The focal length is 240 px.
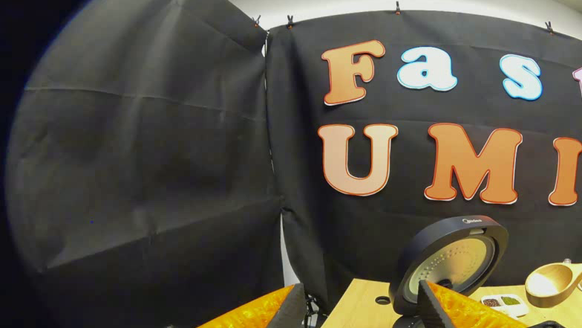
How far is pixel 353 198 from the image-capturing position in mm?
915

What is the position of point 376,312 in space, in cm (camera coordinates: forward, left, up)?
(58.1, -24.0, -53.5)

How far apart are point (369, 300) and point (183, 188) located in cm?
73.5

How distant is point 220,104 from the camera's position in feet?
2.76

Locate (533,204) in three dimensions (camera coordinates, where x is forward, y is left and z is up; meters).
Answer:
(0.494, -0.836, -0.146)

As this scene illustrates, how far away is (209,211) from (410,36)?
1074mm

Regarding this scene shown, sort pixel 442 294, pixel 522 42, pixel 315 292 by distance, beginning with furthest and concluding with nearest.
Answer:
pixel 315 292 > pixel 522 42 > pixel 442 294

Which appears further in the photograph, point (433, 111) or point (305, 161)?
point (305, 161)

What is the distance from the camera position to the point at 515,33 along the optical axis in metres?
0.50

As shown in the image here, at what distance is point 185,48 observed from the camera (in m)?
0.68

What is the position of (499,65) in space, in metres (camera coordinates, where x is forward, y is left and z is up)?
(0.574, -0.748, 0.473)

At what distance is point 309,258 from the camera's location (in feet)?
3.55

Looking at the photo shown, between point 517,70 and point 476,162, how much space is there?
0.48 metres

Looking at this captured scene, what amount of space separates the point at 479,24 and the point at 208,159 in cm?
123.5

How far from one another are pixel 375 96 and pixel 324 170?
15.93 inches

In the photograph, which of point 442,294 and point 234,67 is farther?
point 234,67

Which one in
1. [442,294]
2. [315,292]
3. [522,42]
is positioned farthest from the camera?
[315,292]

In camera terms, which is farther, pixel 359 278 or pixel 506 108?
pixel 359 278

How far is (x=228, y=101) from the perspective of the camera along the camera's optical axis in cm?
88.6

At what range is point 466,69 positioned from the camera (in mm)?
656

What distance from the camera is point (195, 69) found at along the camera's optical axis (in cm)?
72.8

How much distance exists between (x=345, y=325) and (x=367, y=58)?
1.12 meters

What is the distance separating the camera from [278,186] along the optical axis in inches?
43.68
